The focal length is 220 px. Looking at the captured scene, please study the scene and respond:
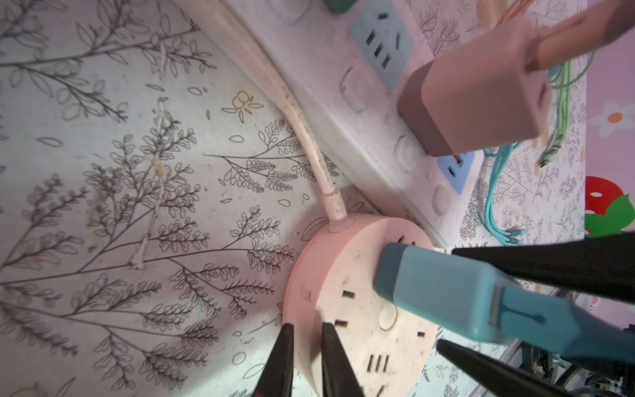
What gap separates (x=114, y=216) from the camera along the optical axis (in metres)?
0.083

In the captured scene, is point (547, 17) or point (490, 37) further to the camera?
point (547, 17)

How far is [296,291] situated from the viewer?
11.0cm

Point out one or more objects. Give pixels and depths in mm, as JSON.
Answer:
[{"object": "pink adapter cube", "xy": [481, 92], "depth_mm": 85}, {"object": "round socket", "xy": [344, 275], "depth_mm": 102}, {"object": "white power strip", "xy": [344, 86], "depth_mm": 95}]

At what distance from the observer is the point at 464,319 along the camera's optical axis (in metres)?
0.078

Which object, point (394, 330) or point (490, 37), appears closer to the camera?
point (490, 37)

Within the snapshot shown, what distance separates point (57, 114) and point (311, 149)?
0.295 feet

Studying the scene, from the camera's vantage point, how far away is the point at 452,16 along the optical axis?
188 mm

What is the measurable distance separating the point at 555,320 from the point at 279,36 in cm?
12.4

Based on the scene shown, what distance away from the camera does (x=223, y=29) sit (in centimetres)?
7.2

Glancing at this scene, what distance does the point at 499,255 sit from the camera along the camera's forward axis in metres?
0.088

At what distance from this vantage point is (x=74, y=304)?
7.8cm

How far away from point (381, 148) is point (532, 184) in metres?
0.327

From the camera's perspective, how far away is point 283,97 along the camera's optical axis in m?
0.089

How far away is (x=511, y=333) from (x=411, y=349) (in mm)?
68

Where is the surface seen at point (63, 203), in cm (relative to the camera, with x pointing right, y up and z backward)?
(-8.4, 0.2, -7.6)

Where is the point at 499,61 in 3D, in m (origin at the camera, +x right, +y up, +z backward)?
(0.066, 0.048, -0.077)
